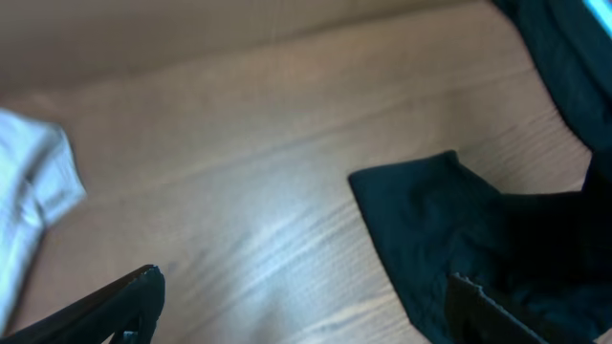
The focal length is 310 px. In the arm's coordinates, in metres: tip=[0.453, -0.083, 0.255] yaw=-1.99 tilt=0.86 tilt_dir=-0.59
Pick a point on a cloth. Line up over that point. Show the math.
Cloth: at (41, 187)
Spot straight below the gripper: (258, 294)
Gap right in the image ≈ -0.222 m
Gap up in the image ≈ 0.095 m
Image right, in the arm's axes = (cos(yaw), sin(yaw)) = (cos(-1.99), sin(-1.99)) = (-0.407, -0.913)
Image up, in the arm's axes = (-sin(yaw), cos(yaw)) = (0.913, -0.407)
Move = gap right · image right + gap up · image up = -0.222 · (-0.407, -0.913) + 0.095 · (0.913, -0.407) = (0.177, 0.164) m
New position = tip + move = (0.453, -0.083) + (0.177, 0.164) = (0.630, 0.081) m
Distance to move = √(0.177² + 0.164²) = 0.241 m
Lined up to begin with (within 0.02 m)? 0.241 ≥ 0.02, so no
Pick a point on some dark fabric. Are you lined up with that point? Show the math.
Dark fabric: at (526, 243)
Spot straight below the gripper: (258, 294)
Gap right in the image ≈ 0.348 m
Gap up in the image ≈ 0.066 m
Image right, in the arm's axes = (cos(yaw), sin(yaw)) = (cos(-1.99), sin(-1.99)) = (-0.407, -0.913)
Image up, in the arm's axes = (-sin(yaw), cos(yaw)) = (0.913, -0.407)
Move = gap right · image right + gap up · image up = 0.348 · (-0.407, -0.913) + 0.066 · (0.913, -0.407) = (-0.081, -0.345) m
New position = tip + move = (0.453, -0.083) + (-0.081, -0.345) = (0.372, -0.428) m
Distance to move = √((-0.081)² + (-0.345)²) = 0.354 m
Lined up (within 0.02 m)? 0.354 ≥ 0.02, so no
